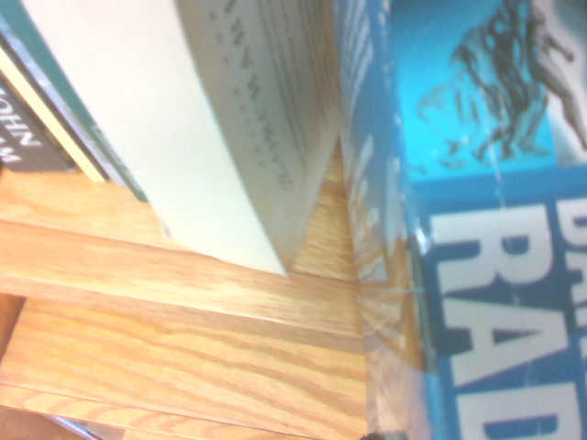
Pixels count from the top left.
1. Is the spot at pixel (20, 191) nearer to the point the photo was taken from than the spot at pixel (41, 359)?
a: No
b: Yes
b
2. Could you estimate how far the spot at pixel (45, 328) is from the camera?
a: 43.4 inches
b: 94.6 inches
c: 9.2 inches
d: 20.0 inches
d
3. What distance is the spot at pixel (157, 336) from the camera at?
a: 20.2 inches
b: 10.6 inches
a
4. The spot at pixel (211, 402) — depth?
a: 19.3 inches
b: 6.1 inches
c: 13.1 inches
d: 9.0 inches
a
